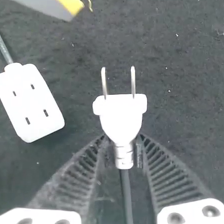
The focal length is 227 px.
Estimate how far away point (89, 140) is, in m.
0.175
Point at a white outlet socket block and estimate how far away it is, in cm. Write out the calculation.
Position in the image: (28, 108)
Edges: (10, 64), (45, 136)
Apparent span = √((45 − 10)² + (136 − 64)²) = 80 px
Physical span ≈ 5.6 cm
Depth = focal length × physical span ÷ apparent span = 227 × 5.6 ÷ 80 = 15.9 cm
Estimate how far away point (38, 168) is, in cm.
16.1
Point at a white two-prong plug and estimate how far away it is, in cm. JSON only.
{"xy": [119, 110], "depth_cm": 10.9}
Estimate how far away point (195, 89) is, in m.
0.214
